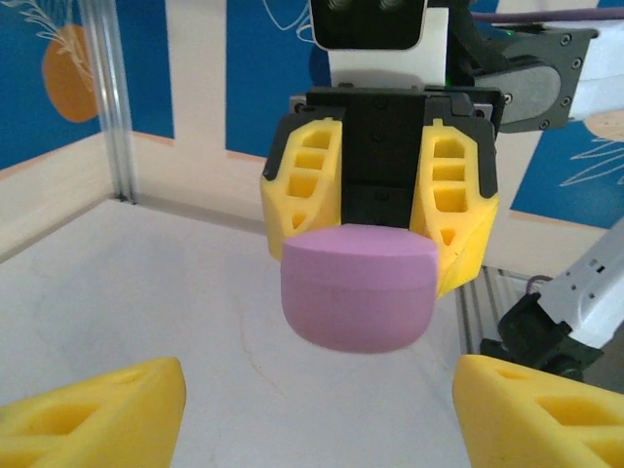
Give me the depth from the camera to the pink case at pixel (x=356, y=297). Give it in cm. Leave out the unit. 8.0
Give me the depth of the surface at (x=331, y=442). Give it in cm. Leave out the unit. 40.9
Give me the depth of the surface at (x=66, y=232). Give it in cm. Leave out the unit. 67.4
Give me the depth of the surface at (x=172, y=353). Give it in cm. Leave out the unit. 48.2
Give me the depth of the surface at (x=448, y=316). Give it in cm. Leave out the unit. 60.2
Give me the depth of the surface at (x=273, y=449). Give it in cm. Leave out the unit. 39.5
